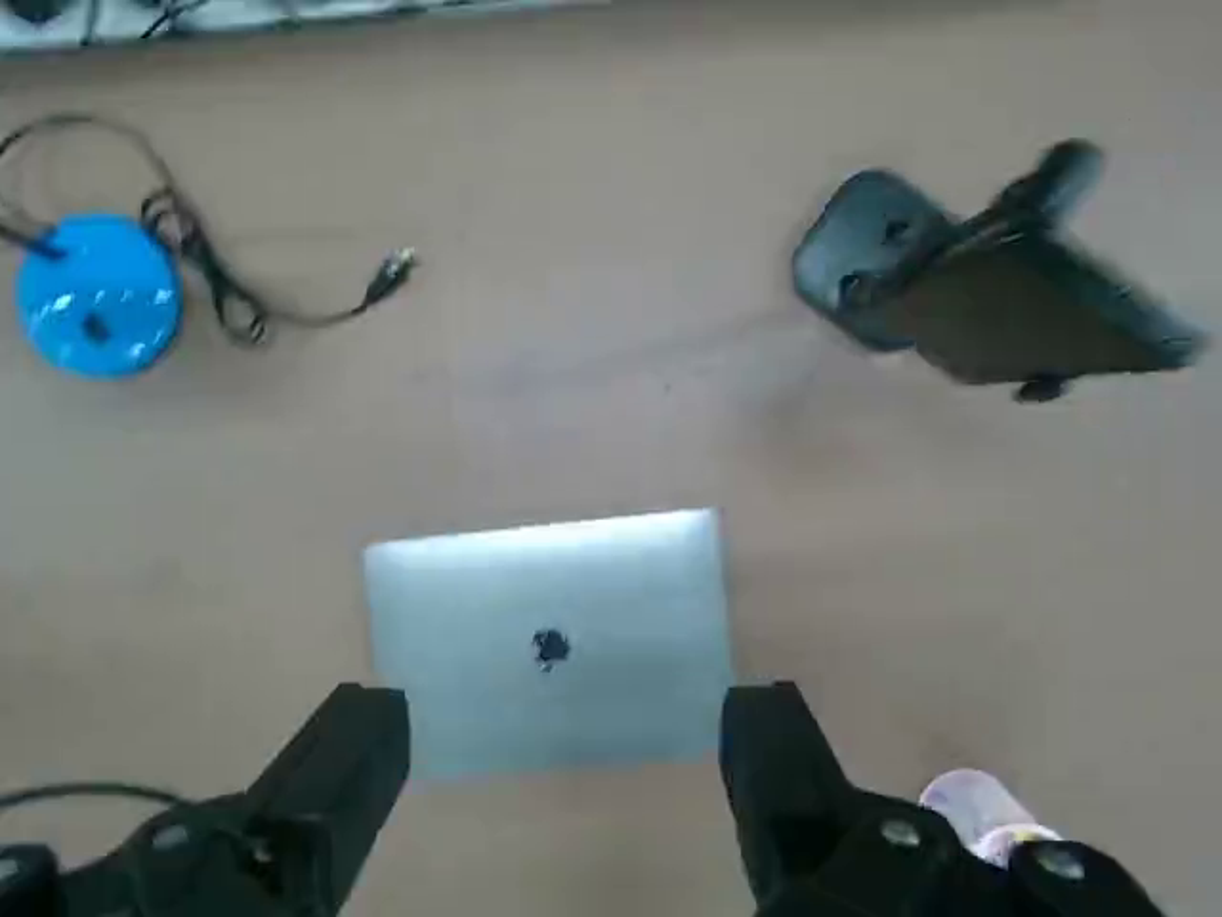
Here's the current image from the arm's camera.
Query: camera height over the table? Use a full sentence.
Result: The lens's height over the table is 62.8 centimetres.
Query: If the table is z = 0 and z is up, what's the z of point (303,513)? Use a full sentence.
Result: Relative to the table, the height of point (303,513) is 0.0 centimetres.
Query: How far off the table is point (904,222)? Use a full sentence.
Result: Measured up from the table, point (904,222) is at 2.0 centimetres.
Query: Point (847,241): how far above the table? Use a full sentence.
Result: Point (847,241) is 1.6 centimetres above the table.
